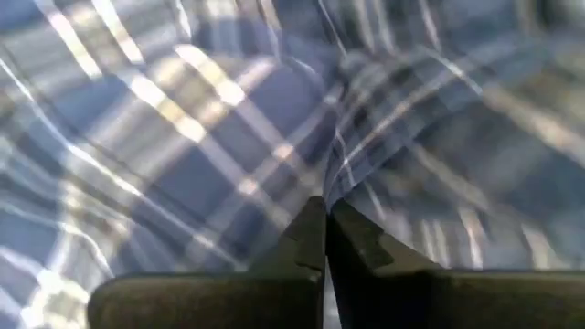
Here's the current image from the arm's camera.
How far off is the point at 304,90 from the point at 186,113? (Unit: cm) Approximately 6 cm
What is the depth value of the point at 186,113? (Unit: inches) Approximately 6 in
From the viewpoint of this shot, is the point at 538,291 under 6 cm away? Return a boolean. True
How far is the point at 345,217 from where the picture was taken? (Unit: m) Approximately 0.08 m
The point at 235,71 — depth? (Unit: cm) Approximately 14 cm
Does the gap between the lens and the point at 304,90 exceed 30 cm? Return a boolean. False
